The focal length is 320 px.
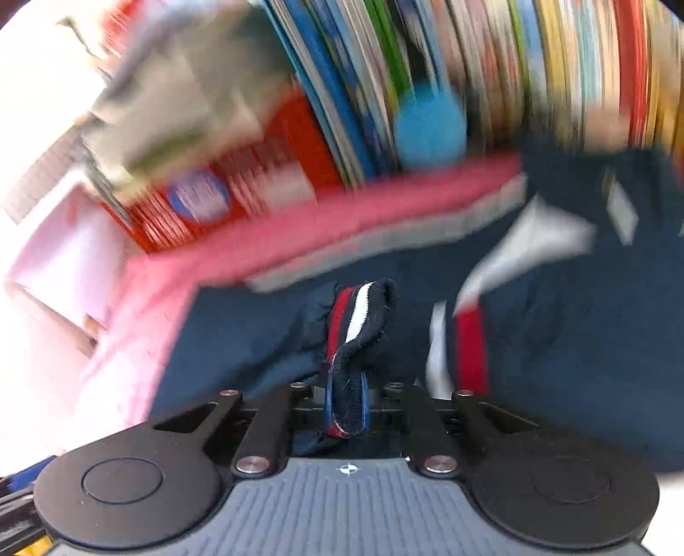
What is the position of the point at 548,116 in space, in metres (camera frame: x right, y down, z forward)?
(0.200, -0.181, 0.238)

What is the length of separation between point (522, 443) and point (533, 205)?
0.795 ft

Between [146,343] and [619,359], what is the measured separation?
46.3 cm

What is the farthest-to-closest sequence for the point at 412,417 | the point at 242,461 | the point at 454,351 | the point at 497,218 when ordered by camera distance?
the point at 497,218 > the point at 454,351 > the point at 412,417 > the point at 242,461

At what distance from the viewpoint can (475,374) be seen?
174 mm

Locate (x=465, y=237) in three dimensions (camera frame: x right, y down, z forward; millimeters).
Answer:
(96, -48, 250)

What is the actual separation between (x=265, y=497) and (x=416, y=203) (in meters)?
0.294

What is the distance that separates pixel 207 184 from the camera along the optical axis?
0.324 meters

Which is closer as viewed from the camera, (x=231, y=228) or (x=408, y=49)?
(x=408, y=49)

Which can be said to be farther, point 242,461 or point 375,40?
point 375,40

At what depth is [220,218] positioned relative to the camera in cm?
36.7

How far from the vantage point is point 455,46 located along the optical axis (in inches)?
8.26

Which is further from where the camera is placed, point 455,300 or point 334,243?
point 334,243

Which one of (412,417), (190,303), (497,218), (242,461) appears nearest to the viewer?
(242,461)

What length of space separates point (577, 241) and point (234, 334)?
0.306 metres

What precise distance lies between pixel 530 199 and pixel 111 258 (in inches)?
22.13

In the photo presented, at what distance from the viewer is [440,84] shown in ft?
0.791

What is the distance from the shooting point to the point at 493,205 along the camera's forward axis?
258 millimetres

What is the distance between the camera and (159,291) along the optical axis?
38.2cm

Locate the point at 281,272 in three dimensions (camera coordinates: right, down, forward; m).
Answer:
(-0.068, -0.022, 0.306)

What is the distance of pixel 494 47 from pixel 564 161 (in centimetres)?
13.3

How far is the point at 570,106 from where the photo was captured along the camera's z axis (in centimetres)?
22.1

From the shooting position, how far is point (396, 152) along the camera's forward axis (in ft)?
0.959
